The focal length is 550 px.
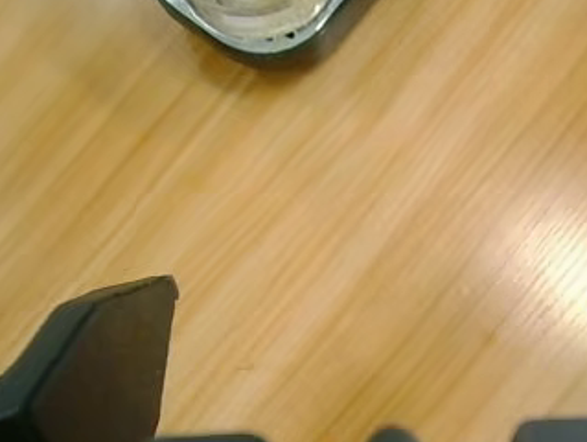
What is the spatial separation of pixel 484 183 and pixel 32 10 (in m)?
0.21

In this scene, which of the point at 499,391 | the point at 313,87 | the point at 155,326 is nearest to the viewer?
the point at 155,326

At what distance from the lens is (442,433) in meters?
0.21

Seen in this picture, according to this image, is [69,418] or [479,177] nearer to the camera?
[69,418]

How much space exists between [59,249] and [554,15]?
23.8cm

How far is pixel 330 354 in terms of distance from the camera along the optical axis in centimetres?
22.2

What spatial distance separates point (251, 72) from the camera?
260 mm

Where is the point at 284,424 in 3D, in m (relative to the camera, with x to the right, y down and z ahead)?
(-0.005, 0.082, 0.217)

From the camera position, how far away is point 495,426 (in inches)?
8.02

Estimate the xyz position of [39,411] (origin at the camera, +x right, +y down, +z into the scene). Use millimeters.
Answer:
(-34, 26, 77)

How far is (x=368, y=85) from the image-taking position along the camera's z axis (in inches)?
9.89

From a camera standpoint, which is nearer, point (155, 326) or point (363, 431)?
point (155, 326)

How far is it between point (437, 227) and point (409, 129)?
4.5cm

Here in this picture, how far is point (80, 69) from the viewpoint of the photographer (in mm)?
271

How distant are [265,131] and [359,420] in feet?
0.43

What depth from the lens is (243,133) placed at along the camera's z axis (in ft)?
0.83

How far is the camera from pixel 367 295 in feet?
0.74

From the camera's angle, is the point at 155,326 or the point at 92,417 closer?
the point at 92,417

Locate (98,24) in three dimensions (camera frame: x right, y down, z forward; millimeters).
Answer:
(-84, -84, 276)

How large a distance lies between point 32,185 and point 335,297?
13.8 cm

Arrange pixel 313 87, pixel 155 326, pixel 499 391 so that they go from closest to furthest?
pixel 155 326, pixel 499 391, pixel 313 87

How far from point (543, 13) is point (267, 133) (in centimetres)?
13.4

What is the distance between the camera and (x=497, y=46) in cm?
24.8
